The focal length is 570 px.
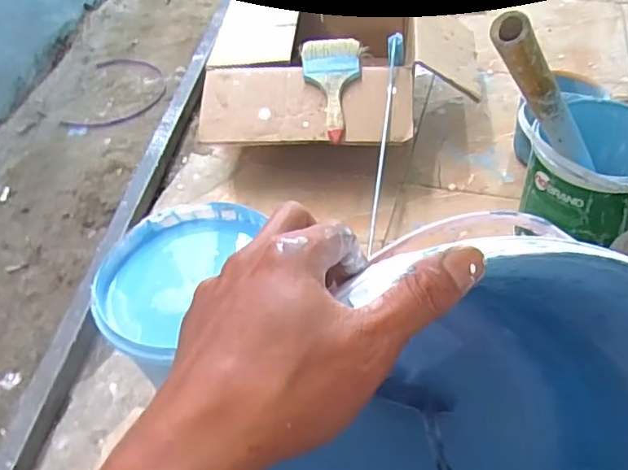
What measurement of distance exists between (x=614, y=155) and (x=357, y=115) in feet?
1.284

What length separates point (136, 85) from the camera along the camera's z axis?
50.93 inches

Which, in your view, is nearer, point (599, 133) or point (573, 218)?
point (573, 218)

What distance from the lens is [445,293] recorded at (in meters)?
0.224

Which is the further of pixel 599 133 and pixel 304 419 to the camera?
pixel 599 133

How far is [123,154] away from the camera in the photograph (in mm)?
1100

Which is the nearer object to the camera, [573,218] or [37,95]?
[573,218]

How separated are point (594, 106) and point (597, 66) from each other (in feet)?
1.672

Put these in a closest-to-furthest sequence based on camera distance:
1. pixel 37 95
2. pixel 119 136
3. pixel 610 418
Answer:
pixel 610 418, pixel 119 136, pixel 37 95

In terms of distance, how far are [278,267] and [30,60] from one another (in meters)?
1.289

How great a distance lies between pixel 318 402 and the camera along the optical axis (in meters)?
0.201

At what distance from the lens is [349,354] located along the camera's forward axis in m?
0.208

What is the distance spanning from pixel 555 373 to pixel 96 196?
82.9 cm

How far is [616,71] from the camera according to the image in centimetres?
119.4

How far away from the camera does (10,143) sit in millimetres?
1170

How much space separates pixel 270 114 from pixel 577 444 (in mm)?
665

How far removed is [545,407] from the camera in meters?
0.493

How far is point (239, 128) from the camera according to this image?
0.929 m

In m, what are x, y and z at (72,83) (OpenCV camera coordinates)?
(-0.554, -0.348, 1.340)

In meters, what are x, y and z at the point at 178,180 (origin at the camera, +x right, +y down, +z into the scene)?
(-0.236, -0.095, 1.015)

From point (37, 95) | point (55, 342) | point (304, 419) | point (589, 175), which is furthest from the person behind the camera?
point (37, 95)

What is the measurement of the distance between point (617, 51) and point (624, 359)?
1.098 metres

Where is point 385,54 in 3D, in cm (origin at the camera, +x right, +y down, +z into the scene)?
(12.0, -30.1, 95.3)
